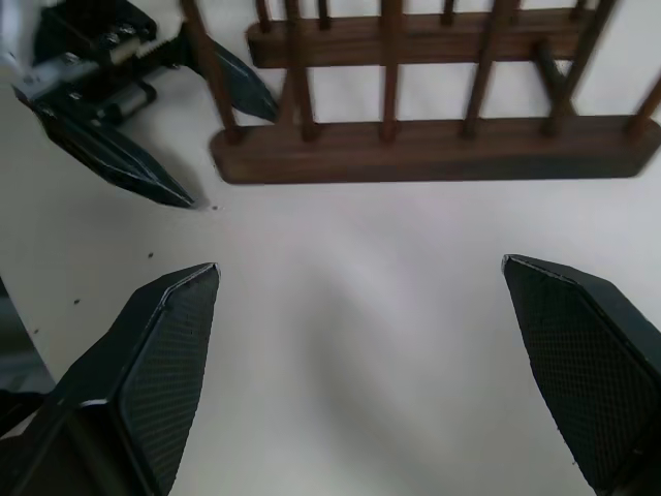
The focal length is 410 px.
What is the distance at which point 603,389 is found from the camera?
0.215ft

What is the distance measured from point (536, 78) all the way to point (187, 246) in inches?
8.56

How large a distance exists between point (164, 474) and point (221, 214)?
0.496 ft

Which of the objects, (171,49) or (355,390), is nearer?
(355,390)

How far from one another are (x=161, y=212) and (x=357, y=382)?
0.130 metres

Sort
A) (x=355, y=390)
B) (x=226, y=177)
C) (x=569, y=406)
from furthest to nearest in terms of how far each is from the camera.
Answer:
(x=226, y=177) → (x=355, y=390) → (x=569, y=406)

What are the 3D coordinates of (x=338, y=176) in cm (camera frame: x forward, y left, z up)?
(20.6, -0.6, 3.6)

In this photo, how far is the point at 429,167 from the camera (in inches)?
7.82

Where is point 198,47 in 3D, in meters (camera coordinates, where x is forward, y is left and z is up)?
(0.172, 0.054, 0.085)

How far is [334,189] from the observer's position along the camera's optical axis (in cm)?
20.8

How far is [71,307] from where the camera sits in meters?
0.184

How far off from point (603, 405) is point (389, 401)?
93mm

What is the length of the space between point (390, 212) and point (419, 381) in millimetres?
81

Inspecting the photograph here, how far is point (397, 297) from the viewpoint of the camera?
172 millimetres

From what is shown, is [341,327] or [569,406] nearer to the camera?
[569,406]

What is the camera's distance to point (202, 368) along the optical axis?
0.289ft

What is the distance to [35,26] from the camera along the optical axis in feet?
0.606

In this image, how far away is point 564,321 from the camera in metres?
0.076

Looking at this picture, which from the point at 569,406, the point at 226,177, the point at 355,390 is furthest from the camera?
the point at 226,177

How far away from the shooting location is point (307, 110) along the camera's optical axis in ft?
0.625

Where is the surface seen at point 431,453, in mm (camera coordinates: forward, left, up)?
(138, -36, -70)

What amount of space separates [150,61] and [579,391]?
248 mm

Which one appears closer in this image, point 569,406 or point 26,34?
point 569,406
